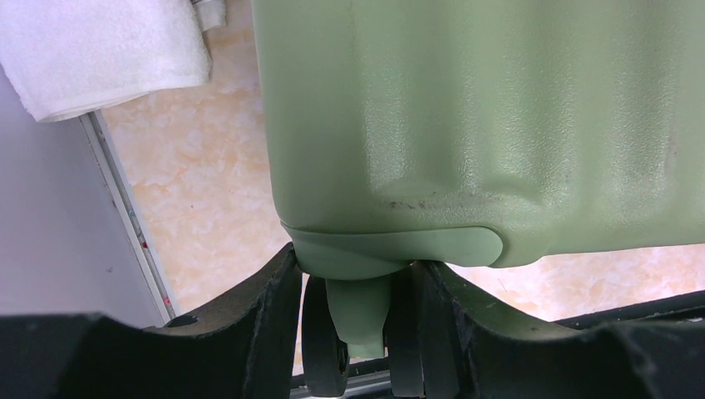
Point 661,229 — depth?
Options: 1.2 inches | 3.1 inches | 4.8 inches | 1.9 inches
4.8 inches
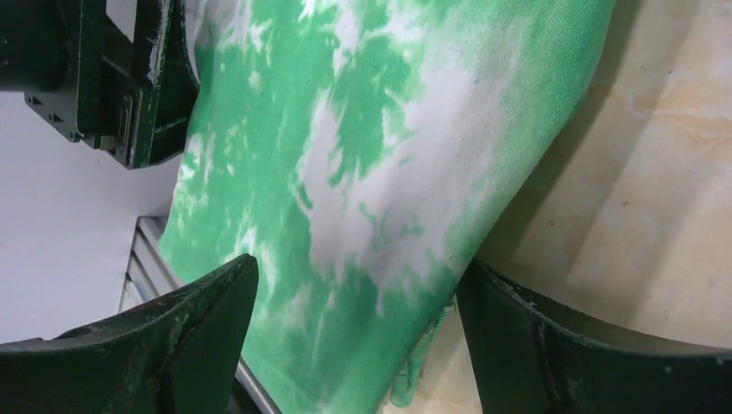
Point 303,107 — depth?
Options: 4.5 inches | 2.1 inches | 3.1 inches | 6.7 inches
6.7 inches
